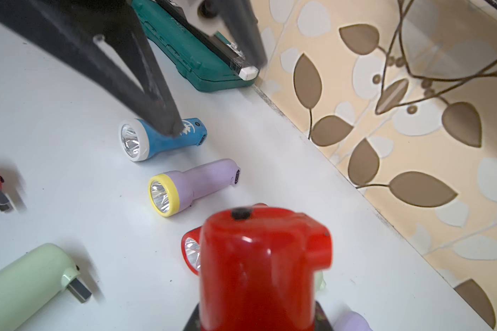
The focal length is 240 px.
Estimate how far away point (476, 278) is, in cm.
47.8
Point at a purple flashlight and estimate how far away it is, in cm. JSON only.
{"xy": [175, 187], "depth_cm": 26.5}
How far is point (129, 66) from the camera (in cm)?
12.9
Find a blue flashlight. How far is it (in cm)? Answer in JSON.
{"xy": [142, 141], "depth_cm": 28.4}
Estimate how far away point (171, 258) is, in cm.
25.2
